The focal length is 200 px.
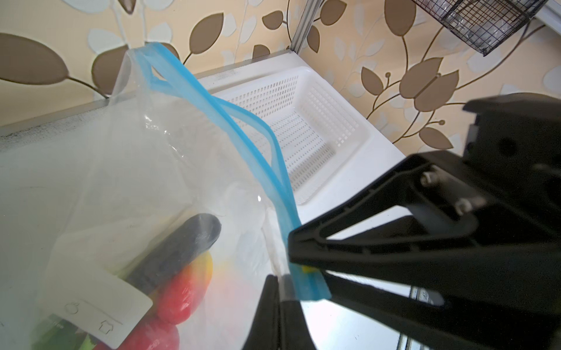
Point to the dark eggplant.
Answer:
(179, 251)

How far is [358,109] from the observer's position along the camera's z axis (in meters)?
0.791

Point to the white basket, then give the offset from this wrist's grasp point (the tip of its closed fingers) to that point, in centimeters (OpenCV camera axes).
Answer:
(327, 112), offset (13.4, -21.2, 44.9)

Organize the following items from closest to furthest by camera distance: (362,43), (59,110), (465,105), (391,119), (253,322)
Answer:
1. (253,322)
2. (465,105)
3. (59,110)
4. (362,43)
5. (391,119)

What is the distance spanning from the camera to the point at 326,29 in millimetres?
729

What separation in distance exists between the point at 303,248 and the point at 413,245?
0.042 metres

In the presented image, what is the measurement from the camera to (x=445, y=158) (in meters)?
0.096

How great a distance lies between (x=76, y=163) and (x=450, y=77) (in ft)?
3.009

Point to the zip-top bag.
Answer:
[137, 166]

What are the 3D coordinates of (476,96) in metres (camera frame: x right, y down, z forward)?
(0.570, -0.212, 0.565)

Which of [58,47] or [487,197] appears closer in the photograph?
[487,197]

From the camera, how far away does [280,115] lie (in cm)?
55.0

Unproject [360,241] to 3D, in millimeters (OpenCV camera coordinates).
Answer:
(33, 25, 79)

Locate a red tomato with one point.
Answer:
(151, 333)

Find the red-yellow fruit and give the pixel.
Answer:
(185,288)

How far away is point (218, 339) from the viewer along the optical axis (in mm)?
269

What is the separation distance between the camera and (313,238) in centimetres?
8.9

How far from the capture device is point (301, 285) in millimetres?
82

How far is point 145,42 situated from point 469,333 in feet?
1.843

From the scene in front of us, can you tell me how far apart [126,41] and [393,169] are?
0.502 m

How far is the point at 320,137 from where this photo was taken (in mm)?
568

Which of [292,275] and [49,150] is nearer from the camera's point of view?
[292,275]

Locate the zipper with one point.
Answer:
(242, 130)
